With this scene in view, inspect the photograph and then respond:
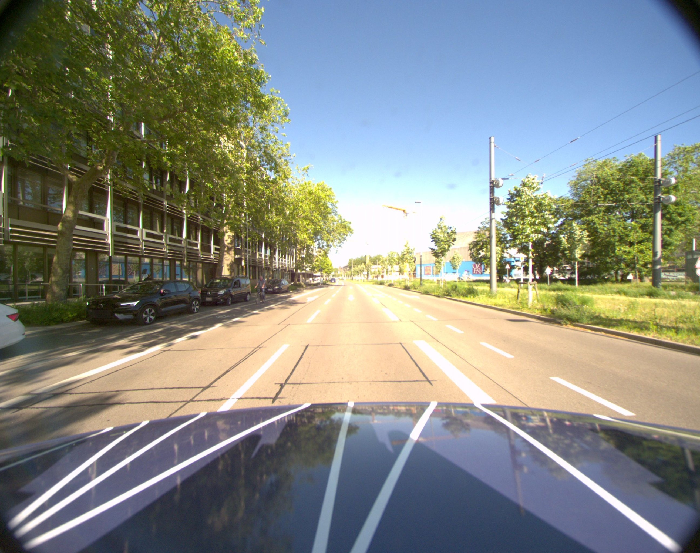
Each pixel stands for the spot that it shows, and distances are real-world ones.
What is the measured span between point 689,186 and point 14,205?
69.3 metres

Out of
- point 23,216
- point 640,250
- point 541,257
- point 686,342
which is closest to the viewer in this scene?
point 686,342

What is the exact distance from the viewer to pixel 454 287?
1974 cm

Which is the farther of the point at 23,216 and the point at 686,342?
the point at 23,216

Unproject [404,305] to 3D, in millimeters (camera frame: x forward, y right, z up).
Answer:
(13598, 2921, -1460)

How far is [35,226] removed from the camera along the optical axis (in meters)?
12.5

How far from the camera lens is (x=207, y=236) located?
31.1 meters

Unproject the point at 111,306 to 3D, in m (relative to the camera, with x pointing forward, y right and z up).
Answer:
(8.10, -7.90, -0.89)

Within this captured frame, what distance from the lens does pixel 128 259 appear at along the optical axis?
19790 millimetres

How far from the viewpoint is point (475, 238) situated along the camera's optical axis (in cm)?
5504

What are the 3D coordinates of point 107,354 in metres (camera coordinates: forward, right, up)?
(6.04, -6.00, -1.84)

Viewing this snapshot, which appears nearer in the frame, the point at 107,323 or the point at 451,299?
the point at 107,323

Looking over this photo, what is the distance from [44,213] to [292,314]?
1545 cm

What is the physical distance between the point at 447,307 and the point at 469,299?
2.44 metres

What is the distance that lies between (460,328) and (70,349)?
10888mm

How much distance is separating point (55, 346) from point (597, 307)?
19008mm

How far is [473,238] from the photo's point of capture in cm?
5509

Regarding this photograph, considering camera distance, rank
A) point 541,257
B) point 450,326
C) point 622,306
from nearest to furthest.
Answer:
point 450,326
point 622,306
point 541,257

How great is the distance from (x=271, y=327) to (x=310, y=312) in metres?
3.32

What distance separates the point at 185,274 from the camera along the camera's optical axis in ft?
102

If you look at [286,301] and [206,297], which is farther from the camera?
[286,301]

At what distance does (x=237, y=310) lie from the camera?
527 inches

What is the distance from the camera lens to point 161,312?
9.76 metres
